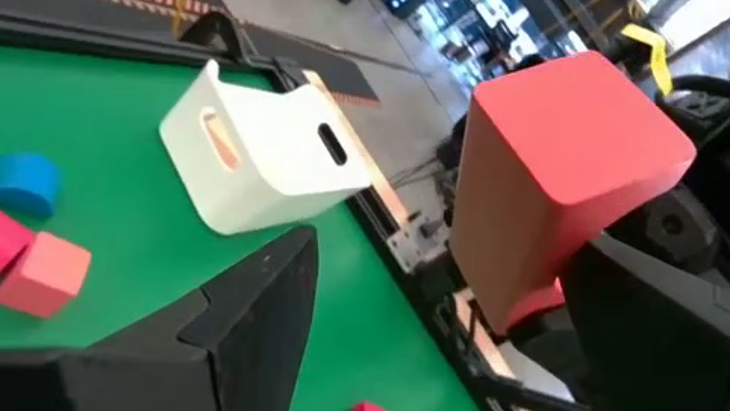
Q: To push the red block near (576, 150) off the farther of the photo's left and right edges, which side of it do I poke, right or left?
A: right
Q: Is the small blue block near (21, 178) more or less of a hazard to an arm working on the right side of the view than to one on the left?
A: less
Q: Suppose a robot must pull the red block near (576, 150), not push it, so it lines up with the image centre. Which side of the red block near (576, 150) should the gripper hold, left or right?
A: left
